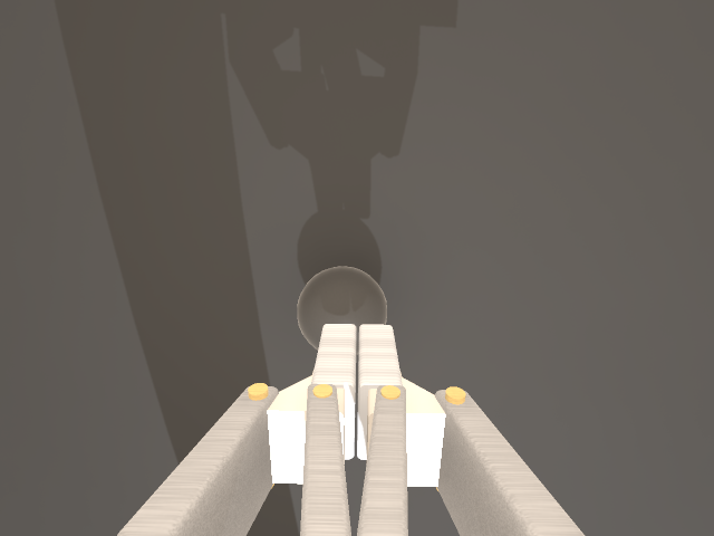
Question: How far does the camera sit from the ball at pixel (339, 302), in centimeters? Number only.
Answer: 15

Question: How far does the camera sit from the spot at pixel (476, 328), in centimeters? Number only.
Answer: 18

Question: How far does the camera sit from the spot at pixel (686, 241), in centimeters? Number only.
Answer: 16

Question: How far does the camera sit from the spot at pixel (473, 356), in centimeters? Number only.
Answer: 19

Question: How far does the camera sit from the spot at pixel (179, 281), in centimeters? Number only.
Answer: 19

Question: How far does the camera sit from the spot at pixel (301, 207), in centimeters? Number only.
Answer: 17

